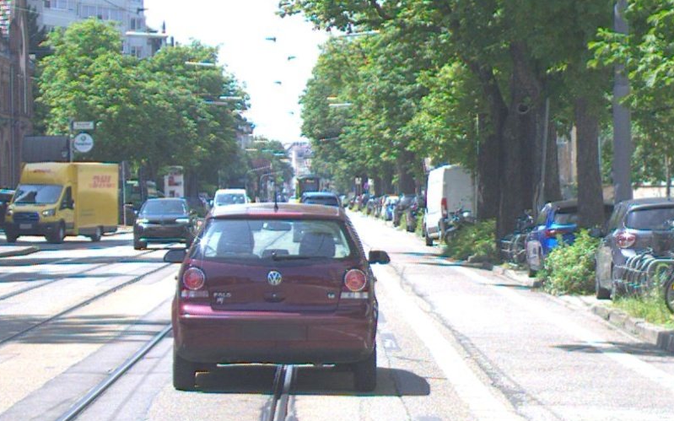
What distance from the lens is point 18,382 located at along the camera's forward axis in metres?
23.3

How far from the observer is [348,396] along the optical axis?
21573mm

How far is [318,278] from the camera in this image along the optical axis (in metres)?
21.8

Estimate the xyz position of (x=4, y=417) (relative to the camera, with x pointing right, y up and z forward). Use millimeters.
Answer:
(-2239, -1383, 19471)

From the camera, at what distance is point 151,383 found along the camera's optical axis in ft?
76.5

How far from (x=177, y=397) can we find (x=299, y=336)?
1.05 m

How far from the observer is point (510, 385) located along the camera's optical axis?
2336 cm

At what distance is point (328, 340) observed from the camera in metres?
21.7

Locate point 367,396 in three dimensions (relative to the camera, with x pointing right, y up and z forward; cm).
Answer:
(23, -139, 2161)

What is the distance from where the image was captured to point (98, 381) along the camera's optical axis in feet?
76.7

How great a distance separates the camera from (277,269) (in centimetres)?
2175

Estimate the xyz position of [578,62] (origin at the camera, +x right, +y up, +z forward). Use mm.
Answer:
(4411, 2689, 52827)

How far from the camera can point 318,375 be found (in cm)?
2161
